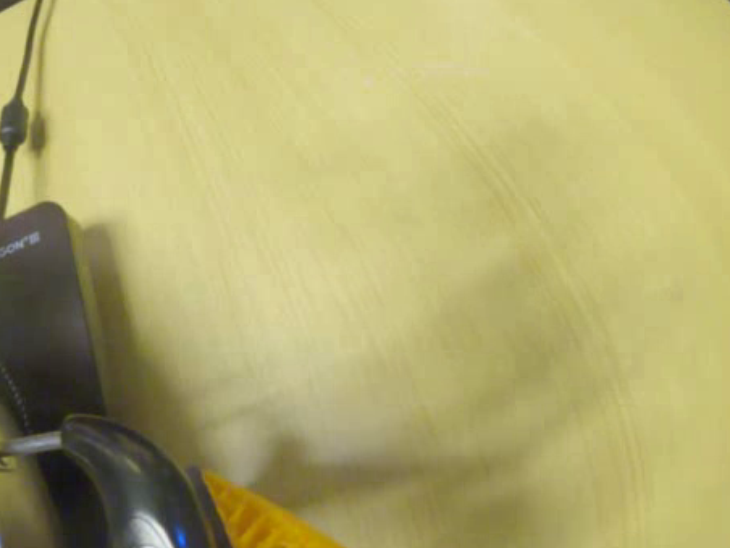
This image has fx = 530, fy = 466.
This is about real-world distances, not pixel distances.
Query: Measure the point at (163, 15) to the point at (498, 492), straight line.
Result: Approximately 15.7 inches
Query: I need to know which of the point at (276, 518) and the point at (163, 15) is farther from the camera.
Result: The point at (163, 15)
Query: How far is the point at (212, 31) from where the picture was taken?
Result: Approximately 12.4 inches
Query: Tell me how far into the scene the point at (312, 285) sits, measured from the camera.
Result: Approximately 9.5 inches
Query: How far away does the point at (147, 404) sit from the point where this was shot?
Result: Approximately 8.6 inches
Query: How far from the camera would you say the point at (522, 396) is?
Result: Approximately 8.7 inches
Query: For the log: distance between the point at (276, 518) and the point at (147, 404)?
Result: Approximately 5.1 inches
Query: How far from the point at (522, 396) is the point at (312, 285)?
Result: Approximately 4.5 inches
